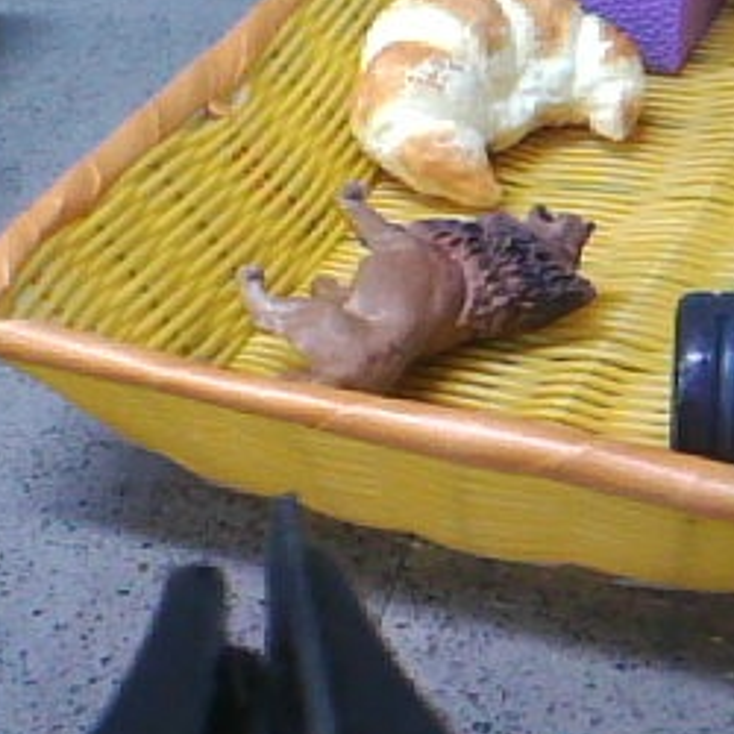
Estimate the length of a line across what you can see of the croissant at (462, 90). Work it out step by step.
Actual size: about 9.5 cm
Edges: (355, 76), (638, 114)
Size in the image = sqrt((638 - 355)^2 + (114 - 76)^2) = 286 px
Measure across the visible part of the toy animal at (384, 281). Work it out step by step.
Actual size: about 8.9 cm
Edges: (265, 330), (559, 211)
Size in the image = sqrt((559 - 265)^2 + (330 - 211)^2) = 317 px
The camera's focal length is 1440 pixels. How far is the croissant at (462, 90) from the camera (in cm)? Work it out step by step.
Distance = focal length * actual size / size in the image = 1440 * 9.5 / 286 = 47.8 cm
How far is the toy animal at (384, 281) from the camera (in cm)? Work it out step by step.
Distance = focal length * actual size / size in the image = 1440 * 8.9 / 317 = 40.4 cm
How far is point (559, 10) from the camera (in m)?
0.485
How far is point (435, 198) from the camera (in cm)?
47.5
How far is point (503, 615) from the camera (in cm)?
33.0
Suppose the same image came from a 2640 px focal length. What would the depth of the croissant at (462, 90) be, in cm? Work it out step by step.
Distance = focal length * actual size / size in the image = 2640 * 9.5 / 286 = 87.7 cm
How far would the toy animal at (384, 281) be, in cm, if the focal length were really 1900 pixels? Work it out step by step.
Distance = focal length * actual size / size in the image = 1900 * 8.9 / 317 = 53.3 cm
